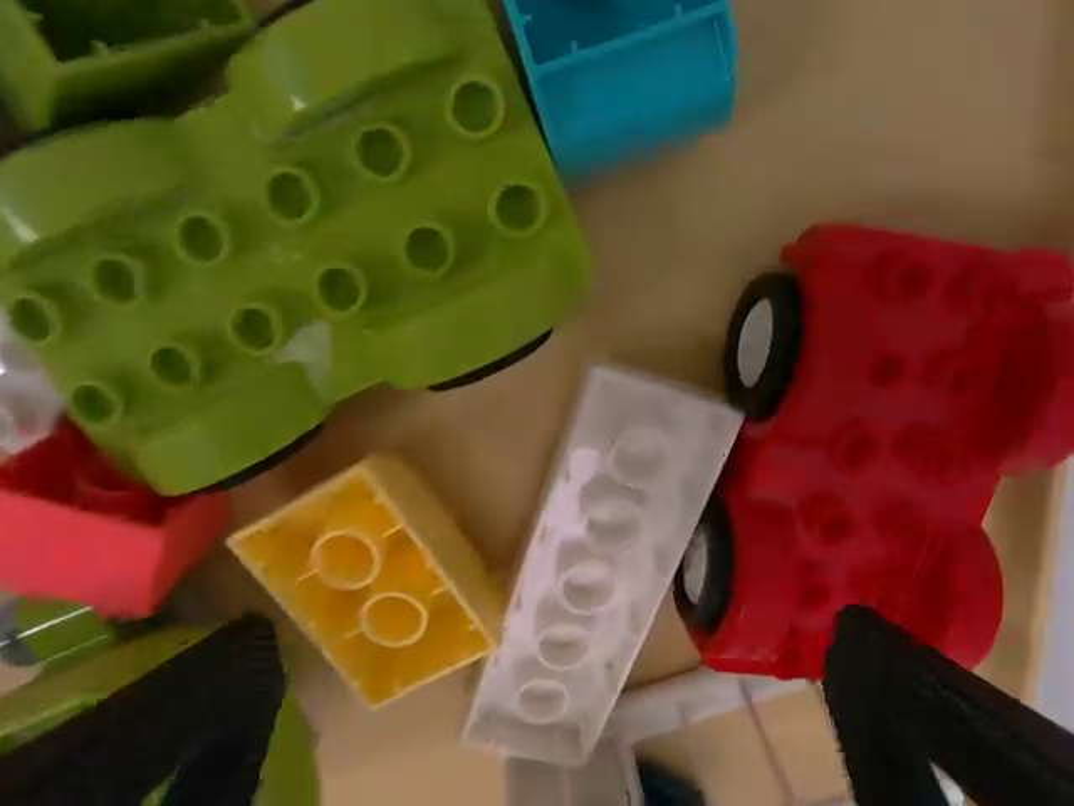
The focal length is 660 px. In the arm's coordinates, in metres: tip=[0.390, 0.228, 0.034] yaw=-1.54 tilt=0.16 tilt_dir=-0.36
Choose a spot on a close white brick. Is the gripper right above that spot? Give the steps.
Close white brick: at (599, 561)
Going straight down, the gripper lands at: (540, 509)
Error right in the picture: about 0.013 m
Error up in the picture: about -0.012 m
Picture right, in the arm's axes = (cos(yaw), sin(yaw)) = (cos(-1.54), sin(-1.54)) = (0.031, -1.000)
Picture up, in the arm's axes = (-sin(yaw), cos(yaw)) = (1.000, 0.031)
Move = error right * picture right + error up * picture up = 0.013 * (0.031, -1.000) + (-0.012) * (1.000, 0.031) = (-0.012, -0.013) m
New position = tip + move = (0.390, 0.228) + (-0.012, -0.013) = (0.378, 0.215) m
Distance to move = sqrt((-0.012)^2 + (-0.013)^2) = 0.018 m
Lined up (within 0.02 m)? 0.018 < 0.02, so yes
